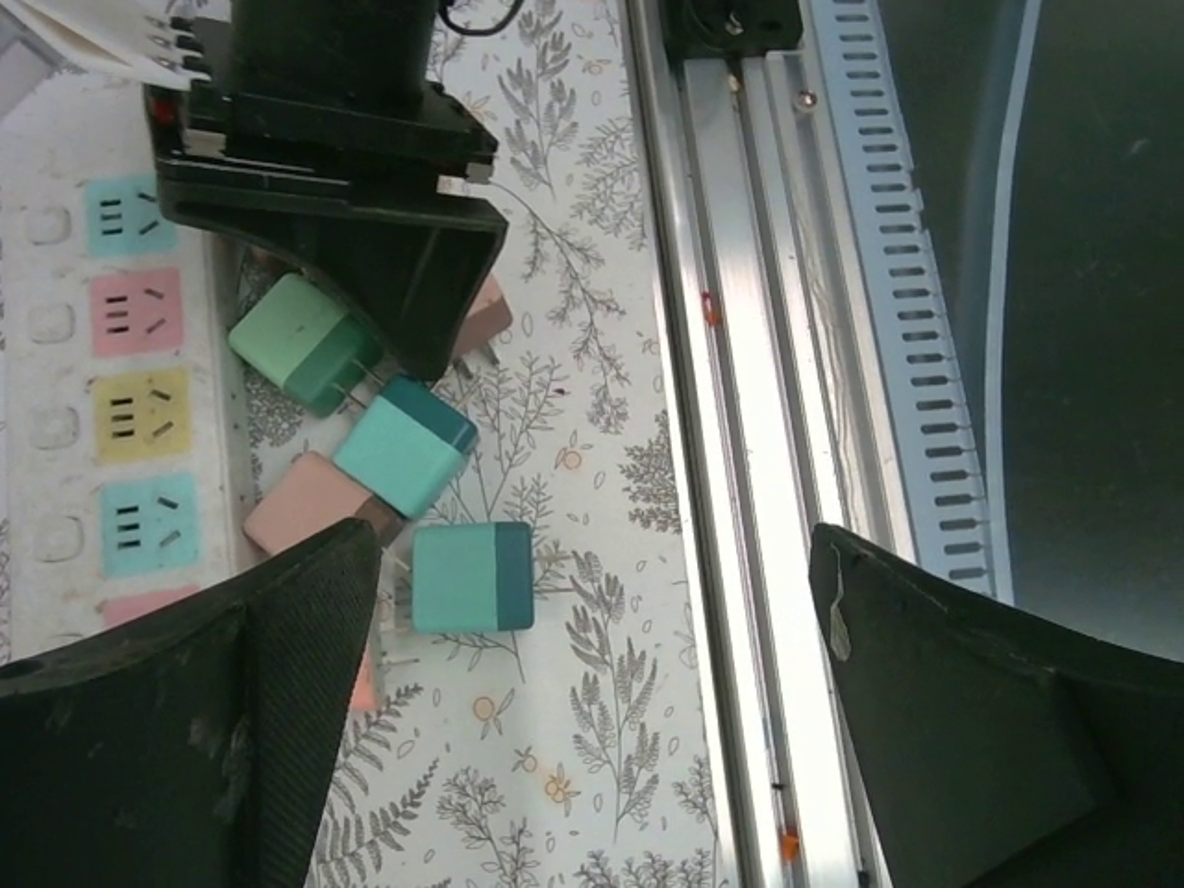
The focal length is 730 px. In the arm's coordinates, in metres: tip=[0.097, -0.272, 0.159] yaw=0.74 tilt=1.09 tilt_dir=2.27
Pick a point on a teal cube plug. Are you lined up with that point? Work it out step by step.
Teal cube plug: pixel (470, 568)
Going straight down, the gripper lands at: (567, 571)
Error right in the picture ≈ -0.037 m
Error up in the picture ≈ 0.000 m
Picture right, in the arm's axes = (cos(yaw), sin(yaw)) = (cos(0.74), sin(0.74)) = (0.738, 0.674)
Picture up, in the arm's axes = (-sin(yaw), cos(yaw)) = (-0.674, 0.738)
Move = error right × picture right + error up × picture up = -0.037 × (0.738, 0.674) + 0.000 × (-0.674, 0.738) = (-0.027, -0.025) m
Goal = tip + move = (0.097, -0.272) + (-0.027, -0.025) = (0.070, -0.297) m
Distance to move = √((-0.027)² + (-0.025)²) = 0.037 m
Lined up (within 0.02 m)? 0.037 ≥ 0.02, so no
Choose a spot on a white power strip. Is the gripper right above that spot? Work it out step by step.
White power strip: pixel (130, 452)
Going straight down, the gripper lands at: (567, 571)
Error right in the picture ≈ -0.164 m
Error up in the picture ≈ 0.041 m
Picture right, in the arm's axes = (cos(yaw), sin(yaw)) = (cos(0.74), sin(0.74)) = (0.738, 0.674)
Picture up, in the arm's axes = (-sin(yaw), cos(yaw)) = (-0.674, 0.738)
Move = error right × picture right + error up × picture up = -0.164 × (0.738, 0.674) + 0.041 × (-0.674, 0.738) = (-0.149, -0.080) m
Goal = tip + move = (0.097, -0.272) + (-0.149, -0.080) = (-0.052, -0.352) m
Distance to move = √((-0.149)² + (-0.080)²) = 0.169 m
Lined up (within 0.02 m)? 0.169 ≥ 0.02, so no
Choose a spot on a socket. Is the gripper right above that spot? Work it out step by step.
Socket: pixel (141, 407)
Going straight down, the gripper lands at: (567, 571)
Error right in the picture ≈ -0.162 m
Error up in the picture ≈ 0.058 m
Picture right, in the arm's axes = (cos(yaw), sin(yaw)) = (cos(0.74), sin(0.74)) = (0.738, 0.674)
Picture up, in the arm's axes = (-sin(yaw), cos(yaw)) = (-0.674, 0.738)
Move = error right × picture right + error up × picture up = -0.162 × (0.738, 0.674) + 0.058 × (-0.674, 0.738) = (-0.159, -0.066) m
Goal = tip + move = (0.097, -0.272) + (-0.159, -0.066) = (-0.062, -0.338) m
Distance to move = √((-0.159)² + (-0.066)²) = 0.172 m
Lined up (within 0.02 m)? 0.172 ≥ 0.02, so no
